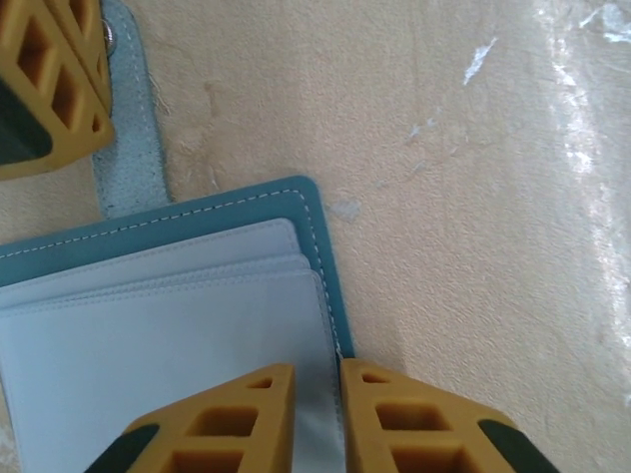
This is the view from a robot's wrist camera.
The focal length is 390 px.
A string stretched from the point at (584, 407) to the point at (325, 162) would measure 3.2 inches.
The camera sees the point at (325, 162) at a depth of 3.8 inches.
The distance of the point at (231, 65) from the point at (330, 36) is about 1.0 inches.
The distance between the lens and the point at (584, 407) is 3.5 inches.
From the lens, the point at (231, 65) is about 3.9 inches away.
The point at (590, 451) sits 3.5 inches from the camera.
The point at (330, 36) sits 3.7 inches from the camera.
